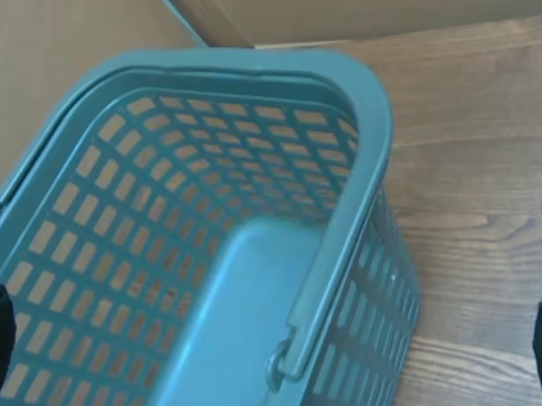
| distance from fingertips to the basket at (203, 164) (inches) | 16.1 |
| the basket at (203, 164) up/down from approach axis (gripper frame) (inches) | down 6.8 |
